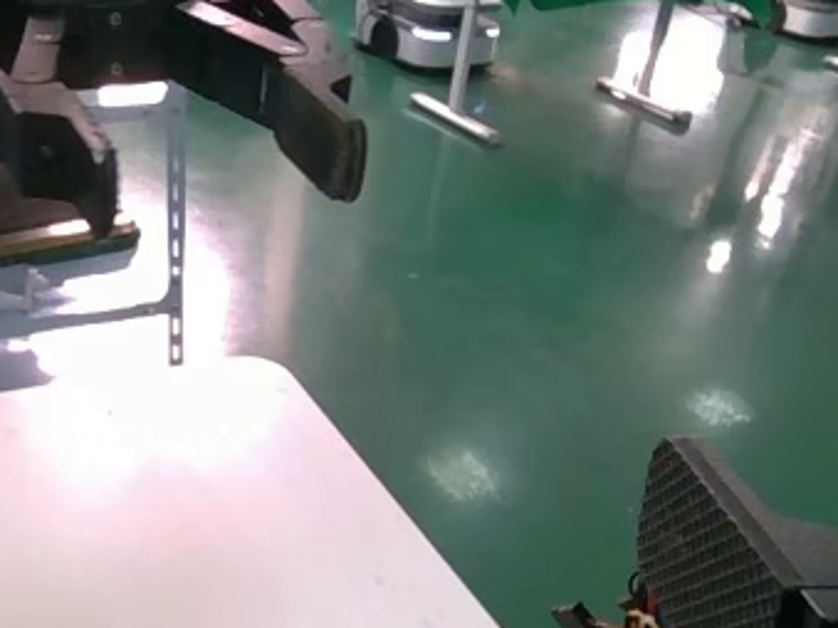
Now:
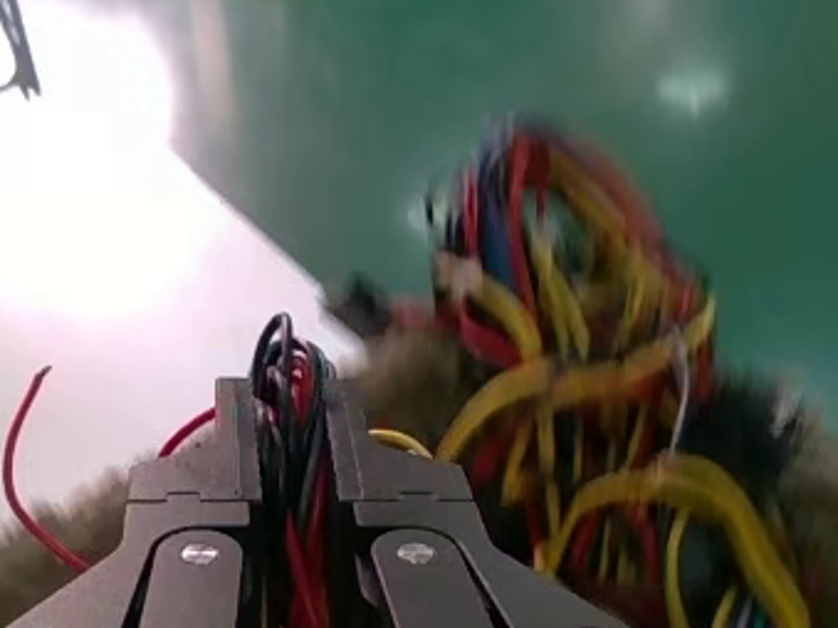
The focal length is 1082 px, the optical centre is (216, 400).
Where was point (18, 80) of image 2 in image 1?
[166, 306]
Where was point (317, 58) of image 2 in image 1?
[401, 323]
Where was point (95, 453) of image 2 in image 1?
out of view
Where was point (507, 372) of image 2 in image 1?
out of view
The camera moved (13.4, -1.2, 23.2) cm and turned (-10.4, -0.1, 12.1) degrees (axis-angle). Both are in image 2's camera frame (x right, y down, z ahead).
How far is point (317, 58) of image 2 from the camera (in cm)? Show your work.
Same point in image 1: (401, 323)
Lens distortion: small
With the camera's turn undone = (401, 323) rotated by (10.4, 0.1, -12.1) degrees = (367, 83)
Disparity in x = 367 − 317 = 50 px
Pixels from centre = 367 − 216 = 151 px
Depth = (focal length × move right − pixels from centre × move ahead) ÷ disparity = (1082 × 13.4 − 151 × 23.2) ÷ 50 = (14498.8 − 3503.2) ÷ 50 = 10995.6 ÷ 50 = 219.9 cm
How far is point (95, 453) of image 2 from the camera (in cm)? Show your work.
Same point in image 1: out of view, so can't triangulate
Estimated depth ≈ 61.2 cm
